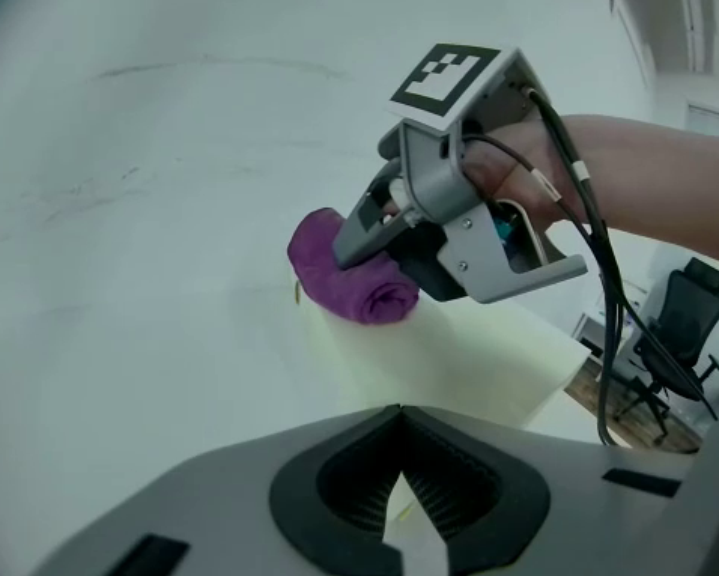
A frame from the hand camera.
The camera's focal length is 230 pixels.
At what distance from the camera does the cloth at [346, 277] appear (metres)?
Approx. 0.192m
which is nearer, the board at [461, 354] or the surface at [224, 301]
The board at [461, 354]
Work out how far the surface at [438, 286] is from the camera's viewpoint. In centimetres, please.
Approx. 16.6cm
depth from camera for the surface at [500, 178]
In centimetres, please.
Approx. 10.1cm
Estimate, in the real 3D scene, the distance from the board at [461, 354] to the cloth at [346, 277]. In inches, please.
Approx. 4.4in
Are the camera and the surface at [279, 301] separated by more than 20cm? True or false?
True
